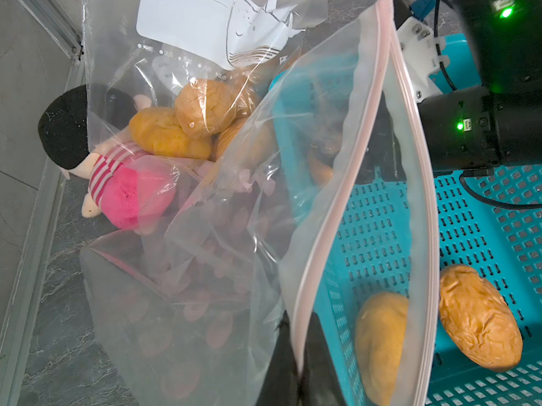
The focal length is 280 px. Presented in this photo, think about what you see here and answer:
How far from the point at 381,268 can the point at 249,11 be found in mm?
288

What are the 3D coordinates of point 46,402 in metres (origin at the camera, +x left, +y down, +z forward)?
(0.219, 0.184, 0.320)

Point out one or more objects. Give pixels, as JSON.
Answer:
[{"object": "zipper bag", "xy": [334, 214]}]

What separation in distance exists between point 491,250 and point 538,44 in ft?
0.836

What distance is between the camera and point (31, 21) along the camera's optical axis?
0.481 meters

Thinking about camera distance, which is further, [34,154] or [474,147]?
[34,154]

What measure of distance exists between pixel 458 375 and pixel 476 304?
2.75 inches

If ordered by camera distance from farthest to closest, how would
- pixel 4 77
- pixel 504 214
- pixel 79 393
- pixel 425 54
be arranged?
1. pixel 4 77
2. pixel 79 393
3. pixel 504 214
4. pixel 425 54

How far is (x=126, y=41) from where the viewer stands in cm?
27.0

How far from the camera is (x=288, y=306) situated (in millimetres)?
87

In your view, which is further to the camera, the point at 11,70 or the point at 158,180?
the point at 11,70

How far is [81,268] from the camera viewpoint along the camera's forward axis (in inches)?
14.19

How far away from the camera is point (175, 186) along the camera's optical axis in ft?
1.047

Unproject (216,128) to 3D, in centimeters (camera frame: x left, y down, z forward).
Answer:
(5.6, -7.6, 29.8)

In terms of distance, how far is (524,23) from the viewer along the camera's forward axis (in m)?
0.109

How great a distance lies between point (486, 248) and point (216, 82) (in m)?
0.345

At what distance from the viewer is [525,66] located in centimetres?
12.0

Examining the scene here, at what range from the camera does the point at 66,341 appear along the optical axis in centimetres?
33.8
